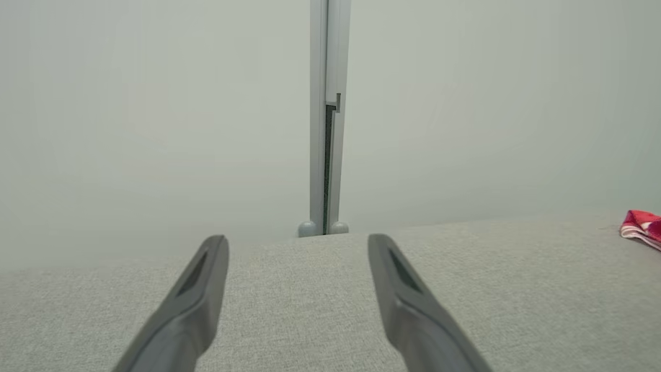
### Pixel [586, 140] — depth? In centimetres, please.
86.2 centimetres

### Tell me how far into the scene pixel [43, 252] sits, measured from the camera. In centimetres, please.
66.9 centimetres

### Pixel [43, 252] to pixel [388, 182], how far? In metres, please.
0.738 metres

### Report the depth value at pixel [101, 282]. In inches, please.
13.3 inches

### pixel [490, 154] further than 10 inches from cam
yes

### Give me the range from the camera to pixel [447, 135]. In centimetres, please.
77.8 centimetres

